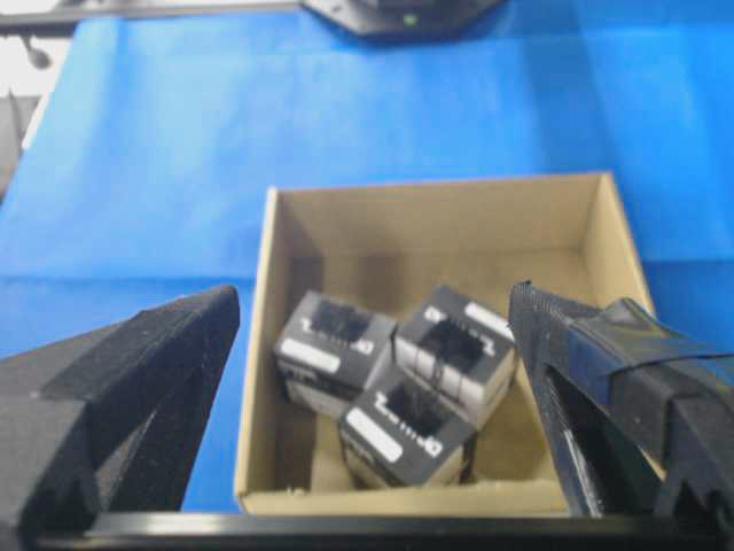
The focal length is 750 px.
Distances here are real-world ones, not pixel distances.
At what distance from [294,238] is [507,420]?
0.188 meters

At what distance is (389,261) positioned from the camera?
525mm

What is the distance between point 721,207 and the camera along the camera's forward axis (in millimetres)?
541

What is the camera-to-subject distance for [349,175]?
0.583 meters

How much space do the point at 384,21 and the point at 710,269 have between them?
359 millimetres

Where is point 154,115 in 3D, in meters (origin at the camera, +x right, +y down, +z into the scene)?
(-0.179, -0.147, 0.640)

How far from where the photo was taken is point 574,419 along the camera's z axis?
5.43 inches

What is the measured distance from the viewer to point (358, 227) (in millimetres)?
506

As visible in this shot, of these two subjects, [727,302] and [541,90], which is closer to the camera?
[727,302]

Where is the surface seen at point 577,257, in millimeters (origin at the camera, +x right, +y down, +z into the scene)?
(150, -20, 520)

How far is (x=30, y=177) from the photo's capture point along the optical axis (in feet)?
1.966

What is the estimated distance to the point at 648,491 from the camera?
12.5cm

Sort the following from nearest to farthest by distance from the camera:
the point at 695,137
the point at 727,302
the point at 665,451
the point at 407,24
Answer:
1. the point at 665,451
2. the point at 727,302
3. the point at 695,137
4. the point at 407,24

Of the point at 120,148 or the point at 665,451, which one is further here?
the point at 120,148

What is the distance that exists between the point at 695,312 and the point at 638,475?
0.397 metres

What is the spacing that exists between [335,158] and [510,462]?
28.3 cm

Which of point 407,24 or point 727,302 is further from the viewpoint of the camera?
point 407,24

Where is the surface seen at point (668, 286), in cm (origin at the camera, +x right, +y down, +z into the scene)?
(20.5, 0.0, 50.0)

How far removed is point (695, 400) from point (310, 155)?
53.1 cm

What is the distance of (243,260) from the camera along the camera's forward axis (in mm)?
534

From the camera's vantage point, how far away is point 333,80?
0.657 m

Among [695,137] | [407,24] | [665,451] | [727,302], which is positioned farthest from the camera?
[407,24]

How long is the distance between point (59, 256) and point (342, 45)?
31.9cm
